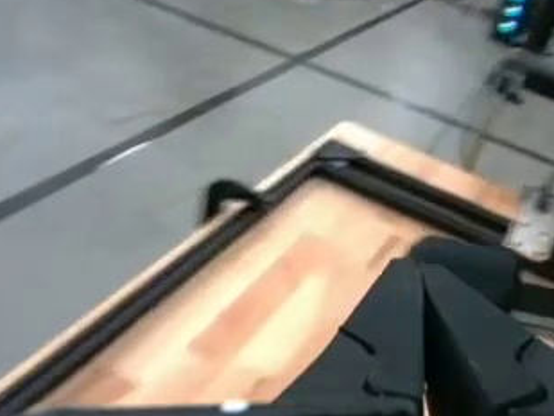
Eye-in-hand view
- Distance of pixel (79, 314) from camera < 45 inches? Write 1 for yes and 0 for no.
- 0
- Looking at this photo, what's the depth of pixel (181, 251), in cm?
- 64.4 centimetres
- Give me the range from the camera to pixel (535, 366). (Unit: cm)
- 6.4 centimetres
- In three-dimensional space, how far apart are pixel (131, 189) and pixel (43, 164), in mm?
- 337 millimetres
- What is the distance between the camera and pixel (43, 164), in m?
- 2.222 metres
